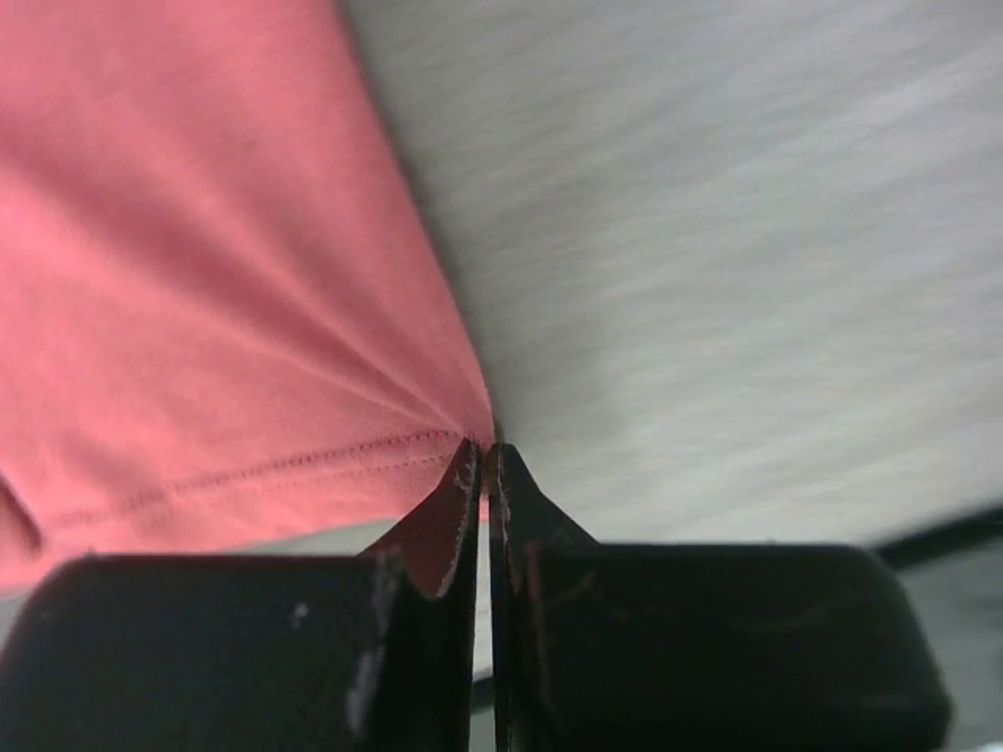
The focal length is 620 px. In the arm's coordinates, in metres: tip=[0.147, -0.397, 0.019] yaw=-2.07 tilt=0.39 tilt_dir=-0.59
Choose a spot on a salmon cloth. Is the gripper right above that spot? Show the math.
Salmon cloth: pixel (238, 364)
Spot straight below the gripper: (488, 438)
Offset right in the picture ~ -0.053 m
Offset up in the picture ~ 0.029 m
Picture right, in the arm's axes = (cos(yaw), sin(yaw)) = (cos(-2.07), sin(-2.07)) = (-0.479, -0.878)
Picture up, in the arm's axes = (-sin(yaw), cos(yaw)) = (0.878, -0.479)
Move = offset right * picture right + offset up * picture up = -0.053 * (-0.479, -0.878) + 0.029 * (0.878, -0.479) = (0.051, 0.033) m
New position = tip + move = (0.147, -0.397) + (0.051, 0.033) = (0.198, -0.364) m
Length of the move = sqrt(0.051**2 + 0.033**2) = 0.061 m
Lined up (within 0.02 m)? 0.061 >= 0.02, so no
